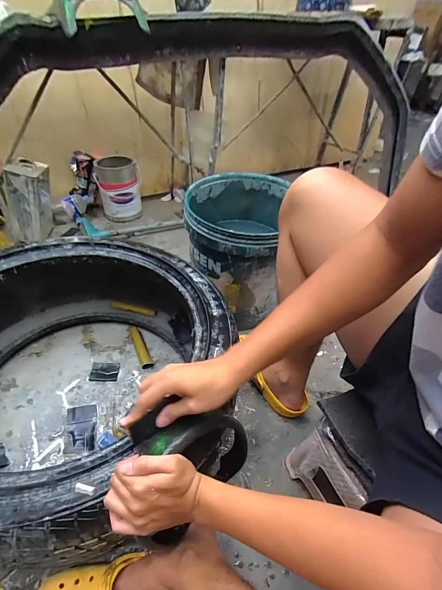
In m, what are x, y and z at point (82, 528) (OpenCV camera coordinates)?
(-0.171, 0.288, 0.292)

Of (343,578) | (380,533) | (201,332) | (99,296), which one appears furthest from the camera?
(99,296)

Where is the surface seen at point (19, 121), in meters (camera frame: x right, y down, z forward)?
(-0.747, -0.589, 1.178)

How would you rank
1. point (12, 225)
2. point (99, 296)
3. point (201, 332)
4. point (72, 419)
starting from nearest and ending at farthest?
point (201, 332) < point (72, 419) < point (99, 296) < point (12, 225)

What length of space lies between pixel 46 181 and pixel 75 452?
1.018 m

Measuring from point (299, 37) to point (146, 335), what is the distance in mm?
1066

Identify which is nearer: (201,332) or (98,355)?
(201,332)

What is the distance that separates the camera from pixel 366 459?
404 mm

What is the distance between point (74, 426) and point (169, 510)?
1.409 ft

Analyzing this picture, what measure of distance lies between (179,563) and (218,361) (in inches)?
11.37

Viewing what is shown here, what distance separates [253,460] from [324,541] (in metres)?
0.400

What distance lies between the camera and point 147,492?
10.69 inches

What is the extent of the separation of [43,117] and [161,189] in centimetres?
52.7

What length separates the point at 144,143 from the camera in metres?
1.459

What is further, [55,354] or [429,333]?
[55,354]

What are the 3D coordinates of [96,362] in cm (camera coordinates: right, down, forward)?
(-34.3, 19.6, 75.1)

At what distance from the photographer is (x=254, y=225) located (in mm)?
960

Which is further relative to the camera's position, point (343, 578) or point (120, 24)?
point (120, 24)

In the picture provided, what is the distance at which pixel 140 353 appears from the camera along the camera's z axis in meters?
0.765

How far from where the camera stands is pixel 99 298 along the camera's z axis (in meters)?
0.897

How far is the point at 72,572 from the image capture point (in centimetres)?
36.5

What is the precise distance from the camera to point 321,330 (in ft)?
1.164

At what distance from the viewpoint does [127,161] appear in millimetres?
1346
